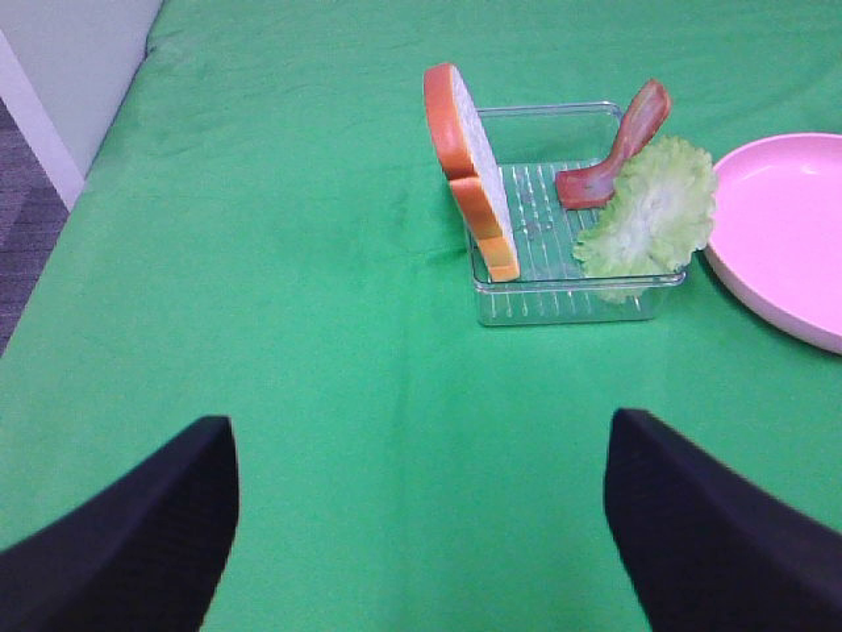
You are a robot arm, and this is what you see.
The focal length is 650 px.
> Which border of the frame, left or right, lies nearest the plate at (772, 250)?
Right
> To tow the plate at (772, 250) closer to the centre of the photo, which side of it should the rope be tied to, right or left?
Left
